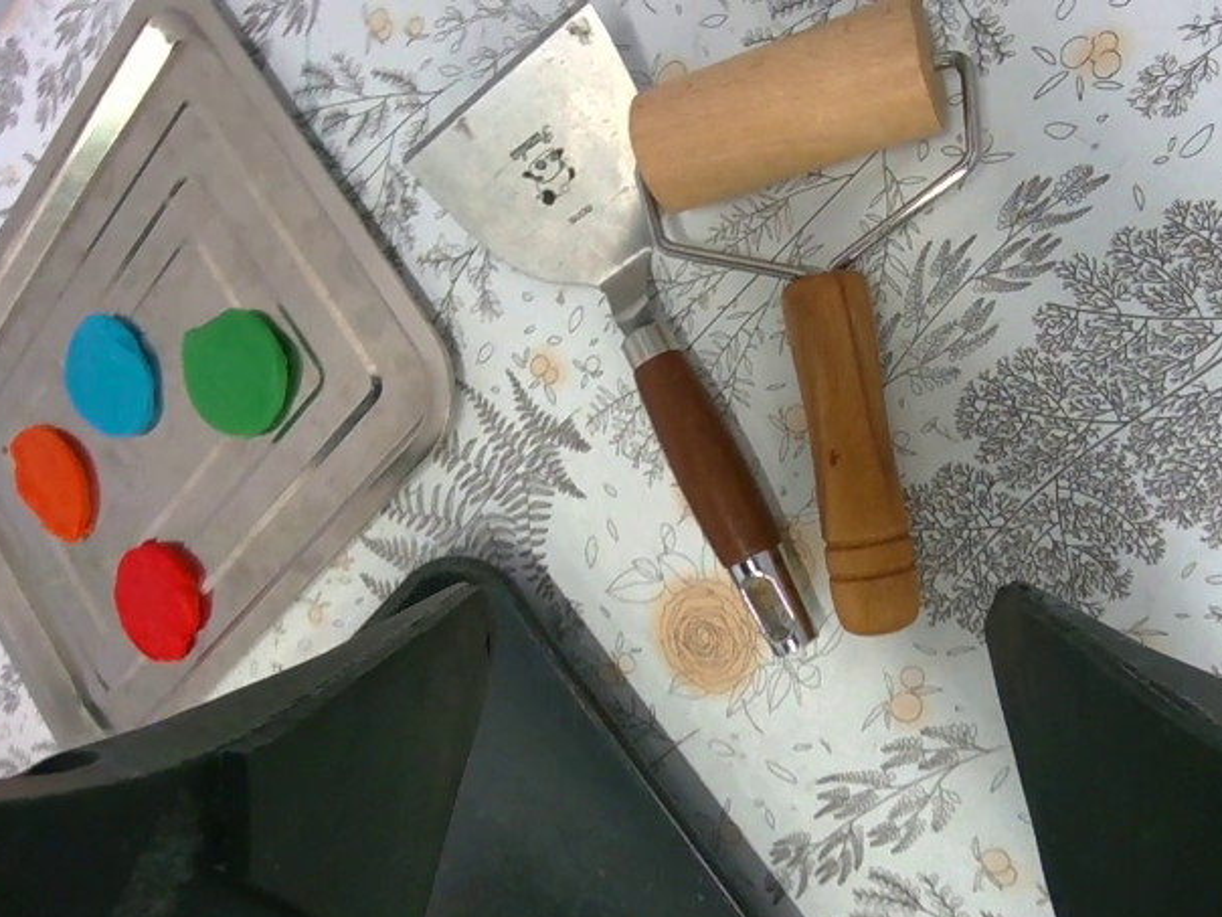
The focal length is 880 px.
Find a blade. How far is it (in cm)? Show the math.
Position in the image: (522, 162)
Opposite edges: (491, 80), (644, 248)
Size in pixels = sqrt((644 - 491)**2 + (248 - 80)**2) = 227 px
Actual size ~ 7.7 cm
Depth = focal length * actual size / size in pixels = 880 * 7.7 / 227 = 29.9 cm
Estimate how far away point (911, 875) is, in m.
0.310
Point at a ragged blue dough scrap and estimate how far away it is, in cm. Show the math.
Position in the image: (112, 375)
Opposite edges: (112, 316), (112, 436)
Size in pixels = 436 - 316 = 120 px
Actual size ~ 6.0 cm
Depth = focal length * actual size / size in pixels = 880 * 6.0 / 120 = 44.0 cm
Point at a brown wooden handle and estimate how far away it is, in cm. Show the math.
Position in the image: (713, 474)
Opposite edges: (653, 356), (752, 554)
Size in pixels = sqrt((752 - 653)**2 + (554 - 356)**2) = 221 px
Actual size ~ 7.7 cm
Depth = focal length * actual size / size in pixels = 880 * 7.7 / 221 = 30.7 cm
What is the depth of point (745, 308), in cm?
31.2
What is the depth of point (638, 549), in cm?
33.9
